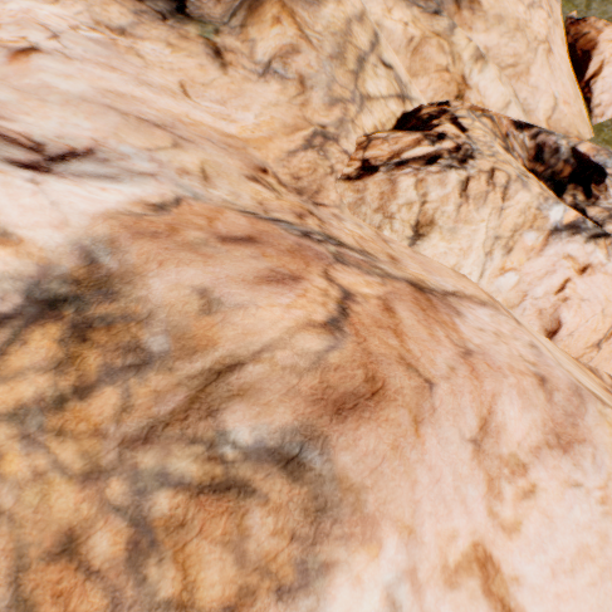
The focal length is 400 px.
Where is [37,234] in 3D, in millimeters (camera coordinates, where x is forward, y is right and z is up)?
(2755, -1759, 452)

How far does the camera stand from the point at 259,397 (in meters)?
2.12

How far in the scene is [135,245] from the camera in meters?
2.78

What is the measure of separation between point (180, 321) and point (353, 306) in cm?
116

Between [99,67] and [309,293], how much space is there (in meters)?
4.73

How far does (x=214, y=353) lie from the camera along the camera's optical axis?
2.29m

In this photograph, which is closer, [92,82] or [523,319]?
[92,82]

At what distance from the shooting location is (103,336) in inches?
93.7

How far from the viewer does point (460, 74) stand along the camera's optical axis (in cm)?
930

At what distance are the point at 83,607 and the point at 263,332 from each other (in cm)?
150

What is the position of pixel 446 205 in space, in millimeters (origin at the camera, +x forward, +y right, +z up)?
(5512, 1908, 1327)

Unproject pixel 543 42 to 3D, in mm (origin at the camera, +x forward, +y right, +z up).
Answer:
(11764, 6669, 7307)

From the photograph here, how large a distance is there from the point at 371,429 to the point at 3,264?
247 centimetres

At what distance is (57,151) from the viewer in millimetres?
3473

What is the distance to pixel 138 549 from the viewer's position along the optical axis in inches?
68.1

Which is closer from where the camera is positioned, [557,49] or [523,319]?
[523,319]

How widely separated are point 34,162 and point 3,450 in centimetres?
216

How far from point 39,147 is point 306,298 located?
2510 mm

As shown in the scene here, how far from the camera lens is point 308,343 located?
2.30 m

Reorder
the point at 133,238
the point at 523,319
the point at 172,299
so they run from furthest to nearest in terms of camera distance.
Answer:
1. the point at 523,319
2. the point at 133,238
3. the point at 172,299

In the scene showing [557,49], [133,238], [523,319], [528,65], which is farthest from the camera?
[557,49]

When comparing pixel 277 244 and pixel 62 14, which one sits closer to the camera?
pixel 277 244

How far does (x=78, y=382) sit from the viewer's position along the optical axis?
7.27ft
